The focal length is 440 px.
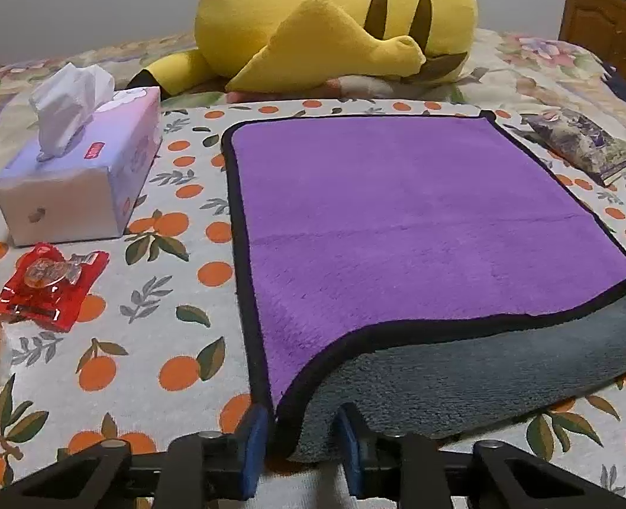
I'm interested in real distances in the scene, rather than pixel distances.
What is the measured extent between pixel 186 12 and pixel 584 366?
159.3 centimetres

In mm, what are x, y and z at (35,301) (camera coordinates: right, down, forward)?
(-160, 22, 217)

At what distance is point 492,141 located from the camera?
411 millimetres

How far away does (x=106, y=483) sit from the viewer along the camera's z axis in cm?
7.0

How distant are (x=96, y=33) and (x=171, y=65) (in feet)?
3.68

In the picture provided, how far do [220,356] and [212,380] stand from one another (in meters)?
0.01

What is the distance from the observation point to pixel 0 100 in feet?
1.73

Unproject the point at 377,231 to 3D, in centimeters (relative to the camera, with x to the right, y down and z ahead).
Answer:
(4.1, -1.5, 28.2)

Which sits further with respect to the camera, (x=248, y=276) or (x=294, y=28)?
(x=294, y=28)

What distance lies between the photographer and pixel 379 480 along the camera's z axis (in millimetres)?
93

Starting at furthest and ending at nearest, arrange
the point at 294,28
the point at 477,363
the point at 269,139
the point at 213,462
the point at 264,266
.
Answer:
the point at 294,28 > the point at 269,139 > the point at 264,266 > the point at 477,363 > the point at 213,462

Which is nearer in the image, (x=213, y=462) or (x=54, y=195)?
(x=213, y=462)

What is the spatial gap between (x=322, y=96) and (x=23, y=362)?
444 mm

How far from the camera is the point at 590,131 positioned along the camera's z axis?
413 mm

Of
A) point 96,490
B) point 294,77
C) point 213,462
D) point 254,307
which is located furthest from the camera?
point 294,77

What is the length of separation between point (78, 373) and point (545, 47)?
3.576 ft

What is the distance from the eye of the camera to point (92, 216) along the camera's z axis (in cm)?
25.9

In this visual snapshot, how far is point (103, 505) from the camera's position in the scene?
0.212 ft

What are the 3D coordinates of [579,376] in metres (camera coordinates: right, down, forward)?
(0.135, 0.057, 0.186)

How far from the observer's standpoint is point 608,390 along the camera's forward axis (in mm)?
193

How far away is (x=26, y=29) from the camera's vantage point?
1209 millimetres

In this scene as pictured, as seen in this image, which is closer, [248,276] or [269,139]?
[248,276]

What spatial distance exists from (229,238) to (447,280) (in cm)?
13.5
